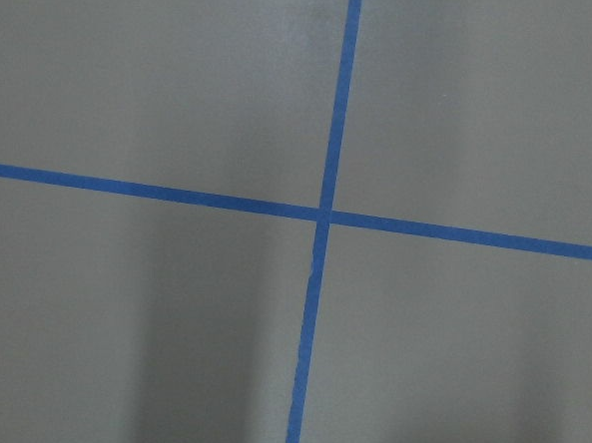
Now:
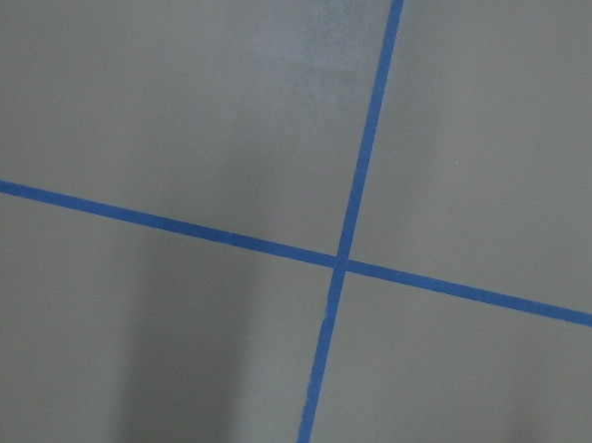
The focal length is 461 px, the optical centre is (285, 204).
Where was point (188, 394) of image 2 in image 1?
[174, 363]
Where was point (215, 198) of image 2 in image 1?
[184, 157]
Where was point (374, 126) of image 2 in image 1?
[350, 63]
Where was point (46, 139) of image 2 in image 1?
[4, 111]
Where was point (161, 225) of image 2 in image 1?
[130, 191]
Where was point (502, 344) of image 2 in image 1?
[506, 288]
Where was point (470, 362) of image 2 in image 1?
[472, 310]
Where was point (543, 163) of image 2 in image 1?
[541, 87]
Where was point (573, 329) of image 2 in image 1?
[584, 267]
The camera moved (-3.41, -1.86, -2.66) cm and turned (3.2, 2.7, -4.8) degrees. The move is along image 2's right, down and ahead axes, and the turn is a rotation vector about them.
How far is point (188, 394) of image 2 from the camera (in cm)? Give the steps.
In image 1: (174, 363)
Lens distortion: small
With the camera's turn undone = (174, 363) rotated by (-3.2, -2.7, 4.8) degrees = (134, 384)
Disparity in x = 134 - 188 = -54 px
Pixels from centre = 134 - 285 = -151 px
Depth = (focal length * move right - pixels from centre * move ahead) / disparity = (461 * (-3.41) - (-151) * (-2.66)) / (-54) = (-1572.01 - 401.66) / (-54) = -1973.67 / (-54) = 36.5 cm
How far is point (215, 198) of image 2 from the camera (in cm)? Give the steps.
In image 1: (184, 157)
Lens distortion: small
With the camera's turn undone = (184, 157) rotated by (-3.2, -2.7, 4.8) degrees = (165, 173)
Disparity in x = 165 - 215 = -50 px
Pixels from centre = 165 - 285 = -120 px
Depth = (focal length * move right - pixels from centre * move ahead) / disparity = (461 * (-3.41) - (-120) * (-2.66)) / (-50) = (-1572.01 - 319.2) / (-50) = -1891.21 / (-50) = 37.8 cm
